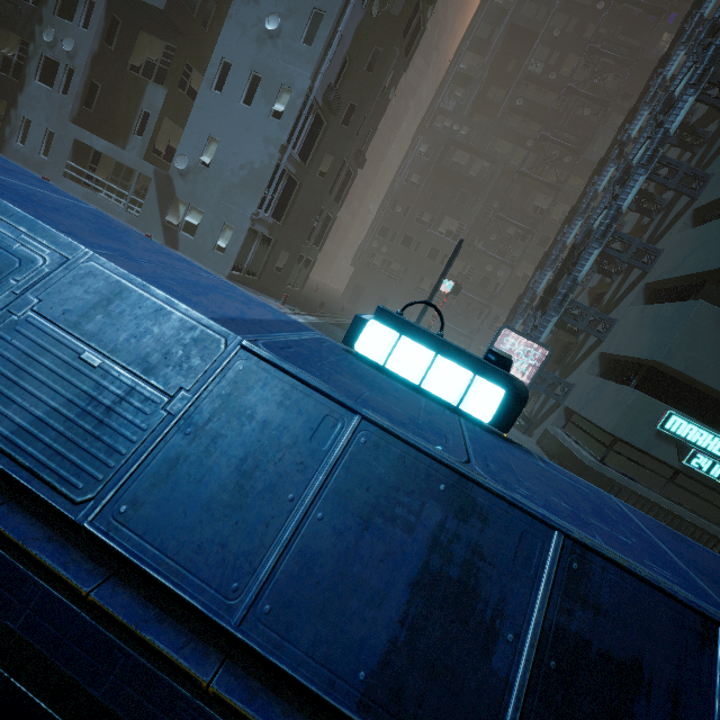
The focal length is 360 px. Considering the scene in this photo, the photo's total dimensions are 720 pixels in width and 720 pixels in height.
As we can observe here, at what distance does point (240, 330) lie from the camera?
72.1 inches

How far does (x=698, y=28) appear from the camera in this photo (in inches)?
698

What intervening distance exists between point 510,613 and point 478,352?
3868 cm

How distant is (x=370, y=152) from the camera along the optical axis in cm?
5938

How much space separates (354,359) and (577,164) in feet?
139

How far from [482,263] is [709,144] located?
22.3m

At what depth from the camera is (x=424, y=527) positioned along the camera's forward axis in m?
1.43

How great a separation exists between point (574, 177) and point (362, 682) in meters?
44.5

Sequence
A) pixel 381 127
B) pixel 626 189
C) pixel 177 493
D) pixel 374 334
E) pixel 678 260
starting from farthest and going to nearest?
pixel 381 127, pixel 626 189, pixel 678 260, pixel 374 334, pixel 177 493

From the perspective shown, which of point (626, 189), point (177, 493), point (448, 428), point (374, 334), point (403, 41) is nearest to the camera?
point (177, 493)

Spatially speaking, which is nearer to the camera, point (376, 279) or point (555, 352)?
point (555, 352)

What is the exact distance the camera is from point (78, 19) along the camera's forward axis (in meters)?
16.4

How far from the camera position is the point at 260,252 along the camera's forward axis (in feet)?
59.1

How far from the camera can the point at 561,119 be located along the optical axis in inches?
1341

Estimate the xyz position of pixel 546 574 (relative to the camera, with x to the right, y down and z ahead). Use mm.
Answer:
(724, 833, 1399)

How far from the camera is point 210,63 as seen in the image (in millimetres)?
15289

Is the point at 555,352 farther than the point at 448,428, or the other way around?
the point at 555,352

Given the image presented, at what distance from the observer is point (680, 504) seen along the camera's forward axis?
11047 millimetres

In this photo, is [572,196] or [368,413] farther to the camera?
[572,196]

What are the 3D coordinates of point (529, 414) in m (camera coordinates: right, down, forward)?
(8.44, 2.72, 17.94)

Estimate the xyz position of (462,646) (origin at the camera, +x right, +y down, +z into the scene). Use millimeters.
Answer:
(362, 1007, 1266)

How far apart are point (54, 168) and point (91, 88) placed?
4238mm

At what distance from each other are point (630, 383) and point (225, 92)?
63.8ft
